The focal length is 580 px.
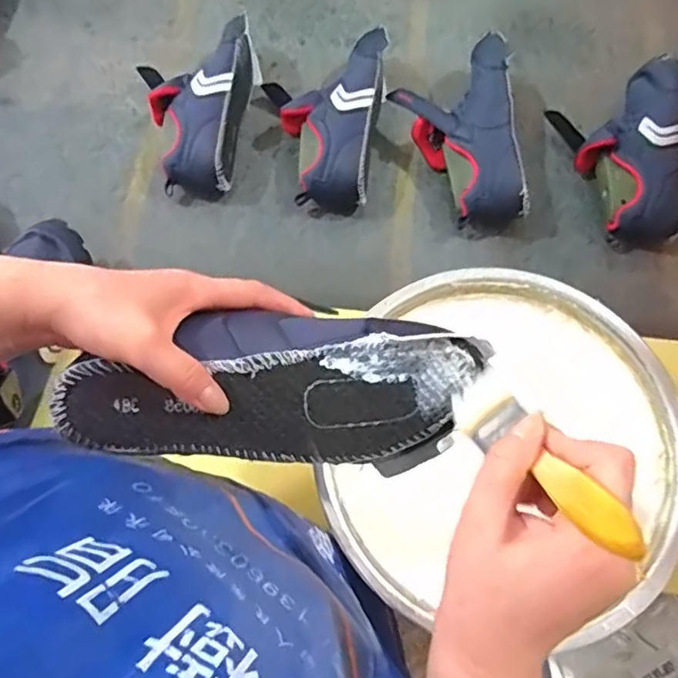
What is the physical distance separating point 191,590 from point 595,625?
1.269 ft

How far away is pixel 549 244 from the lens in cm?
75.5

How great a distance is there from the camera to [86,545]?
237 millimetres

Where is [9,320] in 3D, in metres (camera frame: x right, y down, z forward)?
(-0.179, -0.010, 0.314)

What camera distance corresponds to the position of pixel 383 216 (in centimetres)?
77.1

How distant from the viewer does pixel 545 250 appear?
75.1 cm

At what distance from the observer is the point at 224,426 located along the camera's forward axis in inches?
13.84

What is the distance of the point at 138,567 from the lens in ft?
0.774

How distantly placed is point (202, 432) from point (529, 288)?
0.376 metres

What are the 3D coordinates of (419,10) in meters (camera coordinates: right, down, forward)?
(0.125, -0.509, 0.892)

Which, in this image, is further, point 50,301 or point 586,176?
point 586,176

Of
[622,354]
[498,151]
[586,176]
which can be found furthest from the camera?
[586,176]

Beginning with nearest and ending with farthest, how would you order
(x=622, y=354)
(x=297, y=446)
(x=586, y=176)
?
(x=297, y=446) < (x=622, y=354) < (x=586, y=176)

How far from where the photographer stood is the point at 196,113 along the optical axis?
734 millimetres

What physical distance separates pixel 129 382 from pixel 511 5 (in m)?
0.870

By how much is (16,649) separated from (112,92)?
81.2cm

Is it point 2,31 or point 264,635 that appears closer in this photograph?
point 264,635

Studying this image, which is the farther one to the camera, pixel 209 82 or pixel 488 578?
pixel 209 82

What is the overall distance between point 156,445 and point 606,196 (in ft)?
2.176

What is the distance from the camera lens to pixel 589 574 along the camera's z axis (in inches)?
9.74

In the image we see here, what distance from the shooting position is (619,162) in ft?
2.415

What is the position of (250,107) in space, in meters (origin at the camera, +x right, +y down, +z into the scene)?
(-0.124, -0.323, 0.804)

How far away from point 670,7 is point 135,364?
1.020 metres
